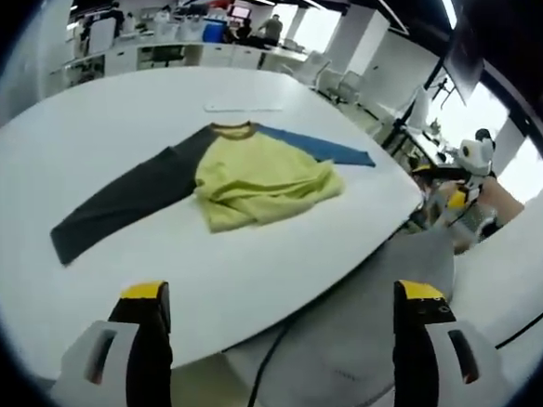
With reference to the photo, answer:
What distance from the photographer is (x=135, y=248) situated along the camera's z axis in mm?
243

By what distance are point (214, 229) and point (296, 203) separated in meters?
0.162

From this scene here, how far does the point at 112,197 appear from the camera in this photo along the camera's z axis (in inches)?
10.75

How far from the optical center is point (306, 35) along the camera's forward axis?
433.3 centimetres

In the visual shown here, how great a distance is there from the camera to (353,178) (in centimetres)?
54.0

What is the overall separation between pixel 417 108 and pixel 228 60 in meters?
2.213

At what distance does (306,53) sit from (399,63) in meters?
2.489

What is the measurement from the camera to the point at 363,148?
0.719m

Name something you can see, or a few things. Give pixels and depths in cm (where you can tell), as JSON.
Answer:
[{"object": "garment", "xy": [226, 173], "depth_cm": 38.1}, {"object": "dark grey sleeve", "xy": [119, 201], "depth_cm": 27.4}, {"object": "white tabletop", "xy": [86, 131]}]

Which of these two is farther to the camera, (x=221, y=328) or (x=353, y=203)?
(x=353, y=203)

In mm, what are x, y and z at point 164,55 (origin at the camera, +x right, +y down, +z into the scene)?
(-1748, -2333, 2108)

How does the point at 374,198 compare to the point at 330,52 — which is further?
the point at 330,52

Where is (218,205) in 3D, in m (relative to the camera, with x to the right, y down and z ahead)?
(-0.090, 0.004, 0.325)

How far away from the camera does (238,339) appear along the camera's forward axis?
0.213 m

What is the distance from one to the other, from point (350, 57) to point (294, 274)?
4.547 metres

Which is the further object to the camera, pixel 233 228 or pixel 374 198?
pixel 374 198

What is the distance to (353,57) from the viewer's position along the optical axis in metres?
3.057

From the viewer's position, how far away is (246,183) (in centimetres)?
33.8
